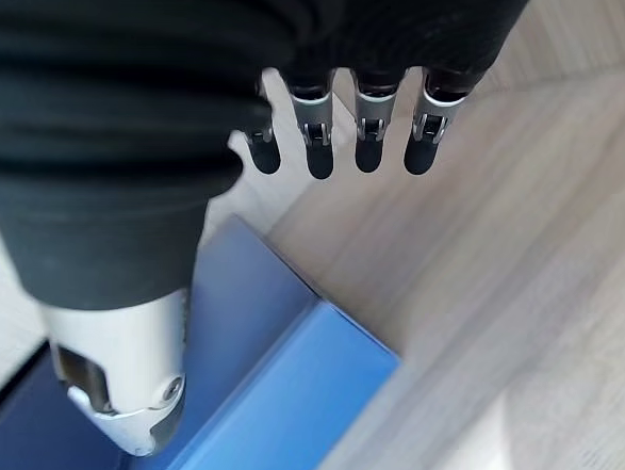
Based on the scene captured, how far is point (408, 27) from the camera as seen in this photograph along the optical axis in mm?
66

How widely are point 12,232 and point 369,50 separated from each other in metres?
0.072

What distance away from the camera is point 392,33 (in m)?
0.068

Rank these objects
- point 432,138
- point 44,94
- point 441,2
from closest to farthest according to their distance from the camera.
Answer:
point 44,94 → point 441,2 → point 432,138

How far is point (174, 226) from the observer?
0.054 m

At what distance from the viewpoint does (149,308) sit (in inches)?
2.27

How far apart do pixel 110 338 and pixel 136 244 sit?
1.9 cm

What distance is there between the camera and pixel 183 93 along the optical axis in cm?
4.5

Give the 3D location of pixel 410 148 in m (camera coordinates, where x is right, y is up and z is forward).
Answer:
(0.051, 0.045, 0.177)

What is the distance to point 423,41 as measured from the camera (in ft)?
0.231

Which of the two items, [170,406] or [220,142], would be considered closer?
[220,142]

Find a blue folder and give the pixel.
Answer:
(285, 403)

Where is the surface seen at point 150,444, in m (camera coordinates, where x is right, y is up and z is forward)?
(-0.039, -0.050, 0.078)

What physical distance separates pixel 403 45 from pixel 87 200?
0.216ft

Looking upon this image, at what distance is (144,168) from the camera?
0.046m

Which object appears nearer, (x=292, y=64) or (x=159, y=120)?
(x=159, y=120)

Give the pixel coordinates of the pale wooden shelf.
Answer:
(515, 291)

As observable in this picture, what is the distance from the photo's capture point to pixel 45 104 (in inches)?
1.47

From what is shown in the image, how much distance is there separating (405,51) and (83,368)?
0.293 ft
